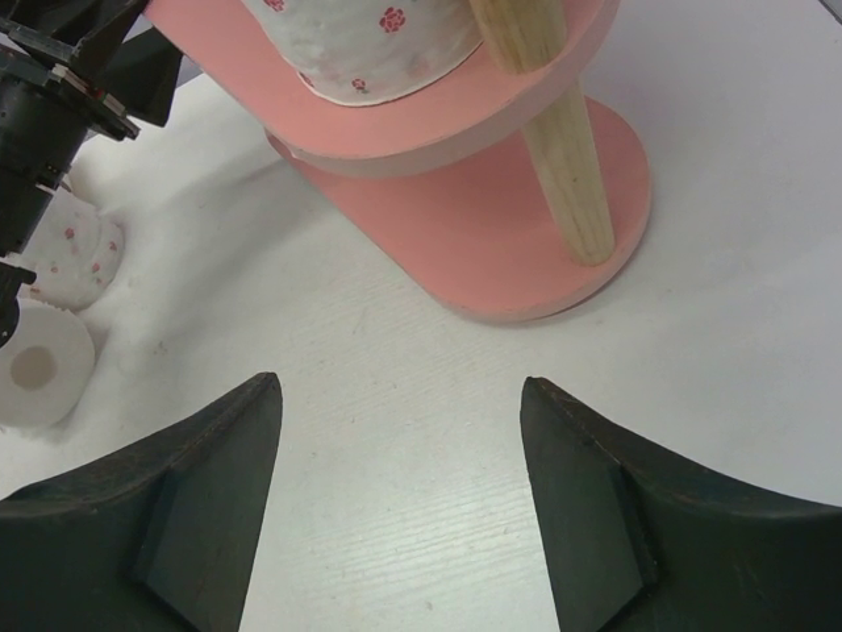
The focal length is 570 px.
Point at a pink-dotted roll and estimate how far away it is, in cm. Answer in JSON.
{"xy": [363, 33], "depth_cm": 20.7}
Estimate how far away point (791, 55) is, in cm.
38.3
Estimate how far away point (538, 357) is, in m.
0.372
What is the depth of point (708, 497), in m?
0.070
